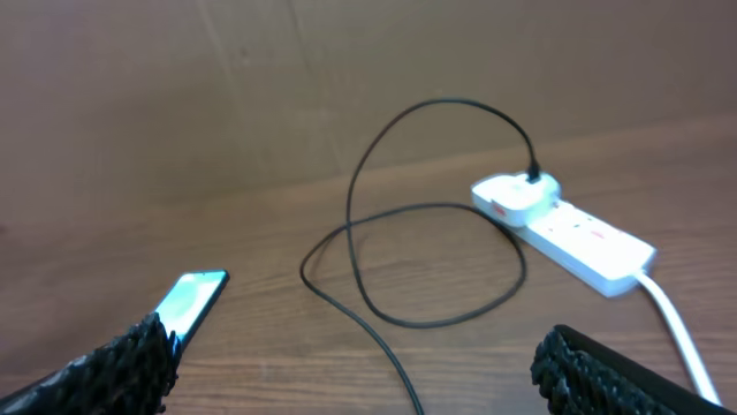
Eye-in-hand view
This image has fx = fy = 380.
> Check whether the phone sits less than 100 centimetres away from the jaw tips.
Yes.
